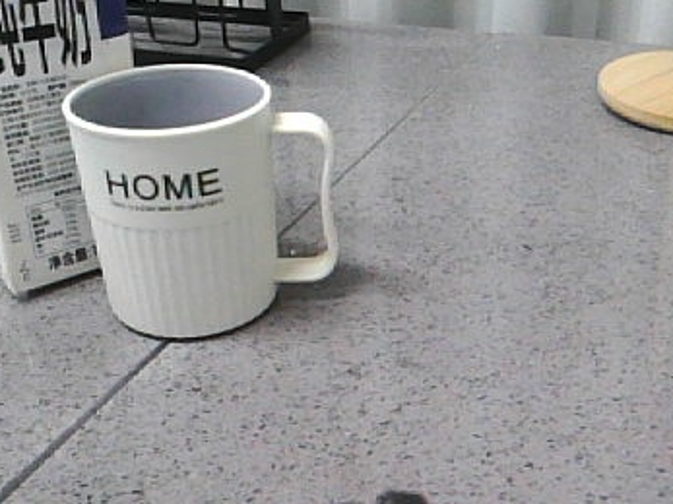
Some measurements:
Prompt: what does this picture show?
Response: a white mug next to a printed carton on a grey speckled surface, with a black rack and part of a round wooden board further back.

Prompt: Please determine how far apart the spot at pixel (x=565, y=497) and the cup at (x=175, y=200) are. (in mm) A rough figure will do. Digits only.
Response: 183

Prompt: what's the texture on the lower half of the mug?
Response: vertical ridges

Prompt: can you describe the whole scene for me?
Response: a white mug with a handle and the word home on it stands on a speckled grey surface, in front of a carton with chinese writing. there's a black wire rack behind them and a round wooden board at the right edge. a pale, curtain-like backdrop shows along the top.

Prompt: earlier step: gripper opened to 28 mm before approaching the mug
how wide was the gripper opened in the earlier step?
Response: 28 mm

